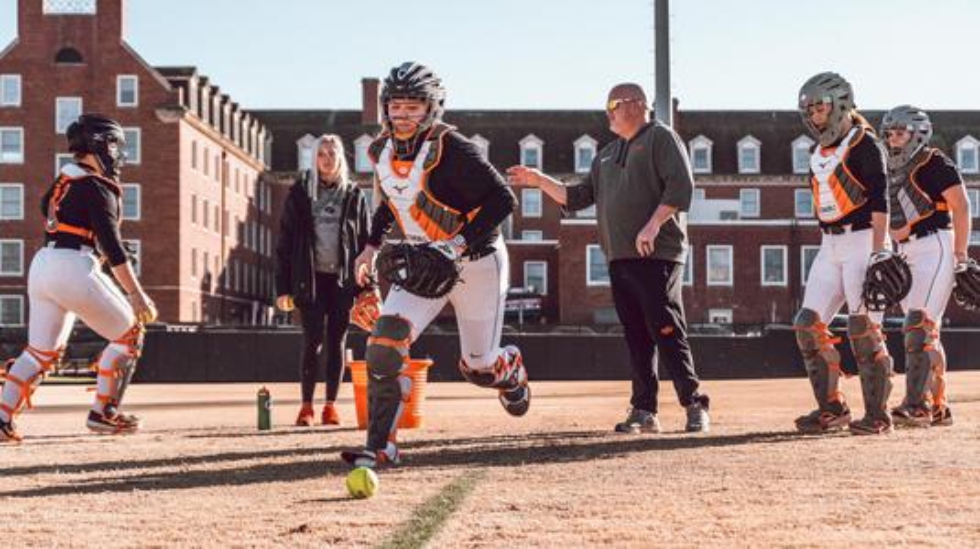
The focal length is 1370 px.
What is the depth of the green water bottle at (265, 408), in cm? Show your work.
Edge pixels: (264, 386), (264, 430)
Actual size: about 34.2 cm
Size in the image = 430 - 386 = 44 px
Depth = focal length * actual size / size in the image = 1370 * 34.2 / 44 = 1064.9 cm
